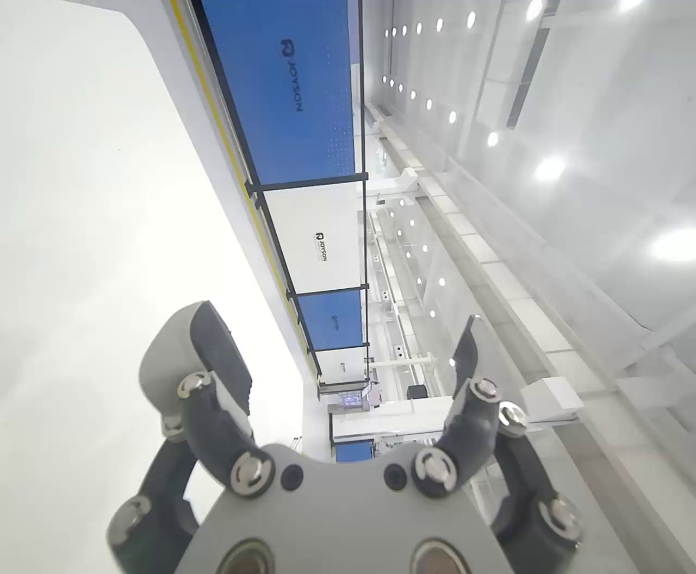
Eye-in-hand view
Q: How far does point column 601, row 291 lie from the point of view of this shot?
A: Roughly 2.81 m.
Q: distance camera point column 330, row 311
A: Roughly 3.21 m.
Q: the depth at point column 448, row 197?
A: Roughly 5.19 m.
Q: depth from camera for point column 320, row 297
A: Roughly 3.02 m.
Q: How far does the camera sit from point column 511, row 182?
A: Roughly 3.83 m.
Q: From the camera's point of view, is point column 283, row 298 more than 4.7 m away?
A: No.
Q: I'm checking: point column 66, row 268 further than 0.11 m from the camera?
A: Yes.
